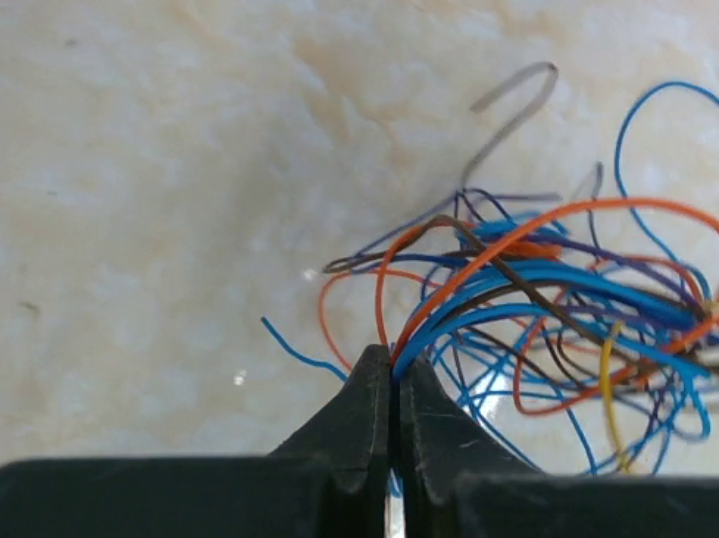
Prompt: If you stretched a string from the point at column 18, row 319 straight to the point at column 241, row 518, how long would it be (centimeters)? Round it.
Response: About 25 cm, straight-line.

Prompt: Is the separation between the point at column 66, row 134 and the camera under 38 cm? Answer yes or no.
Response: yes

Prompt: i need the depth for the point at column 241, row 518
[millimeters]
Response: Maybe 32 mm.

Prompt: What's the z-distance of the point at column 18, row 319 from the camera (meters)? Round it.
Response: Looks like 0.24 m.

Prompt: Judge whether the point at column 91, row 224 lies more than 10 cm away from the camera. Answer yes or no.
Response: yes

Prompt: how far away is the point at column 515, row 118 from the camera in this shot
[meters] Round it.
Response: The point at column 515, row 118 sits about 0.27 m away.

